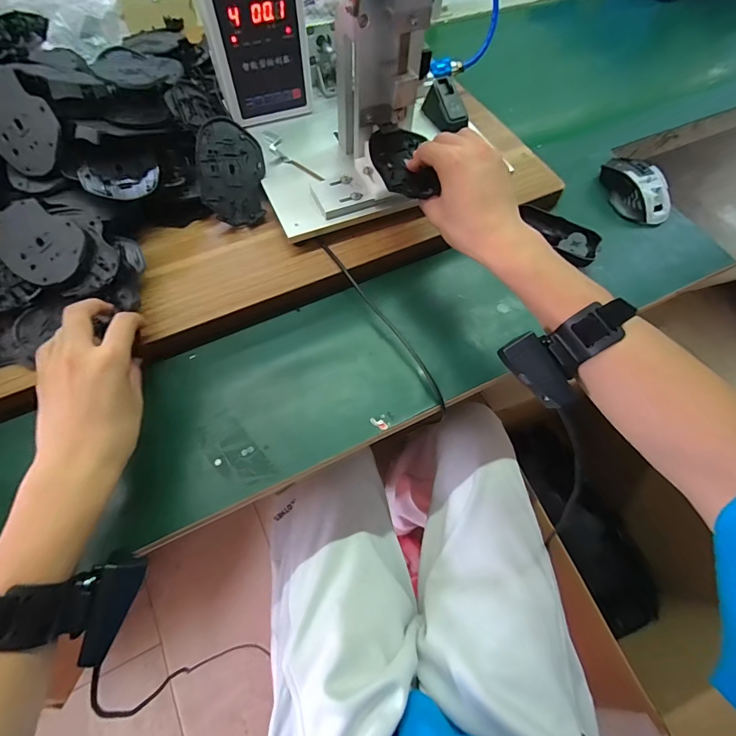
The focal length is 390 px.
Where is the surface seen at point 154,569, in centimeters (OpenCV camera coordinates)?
(-57.9, 54.6, 105.6)

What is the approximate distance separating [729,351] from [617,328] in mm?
1708

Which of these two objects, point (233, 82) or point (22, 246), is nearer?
point (22, 246)

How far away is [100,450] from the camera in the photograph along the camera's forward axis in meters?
0.29

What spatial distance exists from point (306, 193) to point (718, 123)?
3.272ft

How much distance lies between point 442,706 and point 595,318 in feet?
1.39

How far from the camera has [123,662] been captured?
2.899ft

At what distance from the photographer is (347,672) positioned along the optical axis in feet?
1.29

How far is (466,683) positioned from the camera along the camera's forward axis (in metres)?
0.40

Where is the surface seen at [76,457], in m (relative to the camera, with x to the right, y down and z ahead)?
(-0.209, 0.065, 0.280)

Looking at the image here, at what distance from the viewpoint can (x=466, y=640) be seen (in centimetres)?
42.8

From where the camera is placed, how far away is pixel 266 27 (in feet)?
1.44

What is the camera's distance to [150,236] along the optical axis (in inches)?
18.03

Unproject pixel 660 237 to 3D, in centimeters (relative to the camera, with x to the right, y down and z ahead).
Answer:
(39.3, -17.5, 52.5)

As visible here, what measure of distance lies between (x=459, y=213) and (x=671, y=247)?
362mm

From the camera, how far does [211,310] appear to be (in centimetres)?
41.7

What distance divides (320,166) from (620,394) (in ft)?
1.37

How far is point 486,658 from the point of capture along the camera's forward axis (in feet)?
1.35

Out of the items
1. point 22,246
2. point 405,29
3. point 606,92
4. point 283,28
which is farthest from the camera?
point 606,92

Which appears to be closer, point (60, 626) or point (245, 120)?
point (60, 626)

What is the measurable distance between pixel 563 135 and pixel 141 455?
1.67 meters

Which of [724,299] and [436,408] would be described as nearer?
[436,408]

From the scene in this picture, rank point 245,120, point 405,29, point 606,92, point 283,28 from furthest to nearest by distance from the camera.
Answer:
point 606,92 > point 245,120 > point 283,28 > point 405,29
